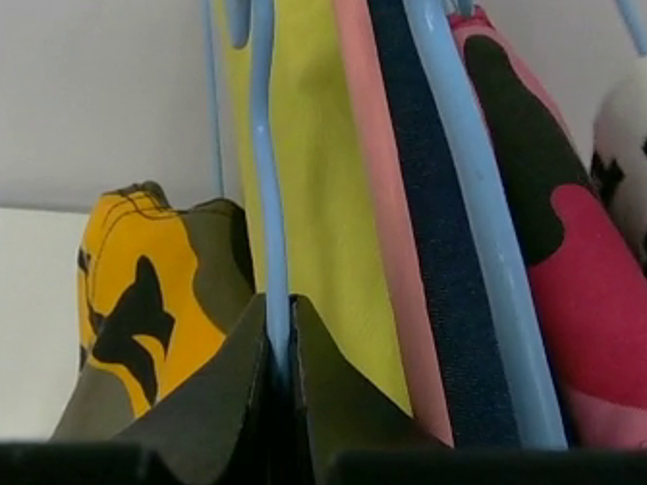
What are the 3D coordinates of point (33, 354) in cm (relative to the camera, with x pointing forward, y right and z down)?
(51.3, -20.0, 7.7)

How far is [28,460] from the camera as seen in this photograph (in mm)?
34

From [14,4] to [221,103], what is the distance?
0.141 meters

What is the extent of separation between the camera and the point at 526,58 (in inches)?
17.52

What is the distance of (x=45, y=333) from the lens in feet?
1.716

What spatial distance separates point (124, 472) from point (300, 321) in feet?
0.307

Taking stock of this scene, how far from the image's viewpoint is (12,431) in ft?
1.571

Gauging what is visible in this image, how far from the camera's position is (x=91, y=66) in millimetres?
486

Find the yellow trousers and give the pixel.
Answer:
(321,142)

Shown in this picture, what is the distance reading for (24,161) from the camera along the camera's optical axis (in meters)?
0.570

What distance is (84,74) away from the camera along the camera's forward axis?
1.611ft

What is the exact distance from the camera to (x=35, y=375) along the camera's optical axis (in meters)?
0.503

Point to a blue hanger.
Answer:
[263,142]

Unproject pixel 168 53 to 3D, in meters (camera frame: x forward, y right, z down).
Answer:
(0.470, -0.098, -0.120)

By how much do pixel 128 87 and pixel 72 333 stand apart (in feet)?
0.571
